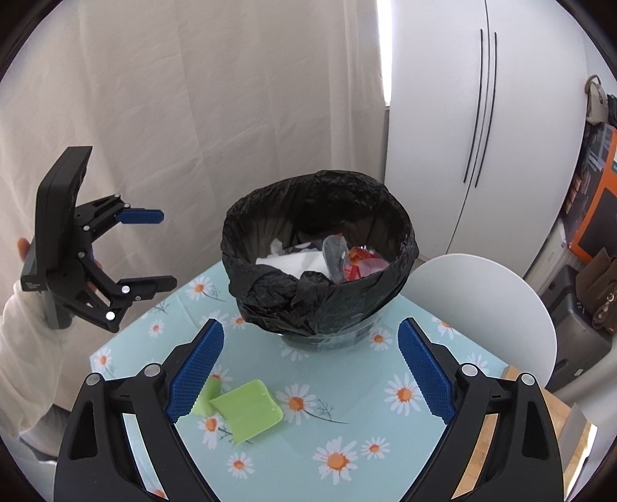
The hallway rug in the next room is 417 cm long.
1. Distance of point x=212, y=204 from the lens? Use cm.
65.0 cm
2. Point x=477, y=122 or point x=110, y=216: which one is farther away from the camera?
point x=477, y=122
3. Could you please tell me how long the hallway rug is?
It is 417 cm long.
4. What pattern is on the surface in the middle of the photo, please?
White daisies on light blue.
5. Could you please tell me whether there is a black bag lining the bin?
Yes, the bin is lined with a black bag.
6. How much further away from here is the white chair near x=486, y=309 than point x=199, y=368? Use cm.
27.0 cm
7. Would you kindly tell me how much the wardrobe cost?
Sorry, the photo can't show that.
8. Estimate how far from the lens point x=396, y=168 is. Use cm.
121.8 cm
